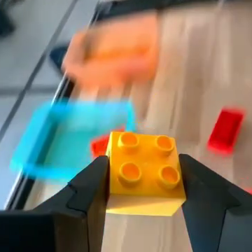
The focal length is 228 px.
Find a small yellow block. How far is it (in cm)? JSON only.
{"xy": [143, 171], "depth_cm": 9.1}
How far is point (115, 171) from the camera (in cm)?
8.9
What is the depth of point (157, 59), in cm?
47.5
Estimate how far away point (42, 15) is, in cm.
309.5
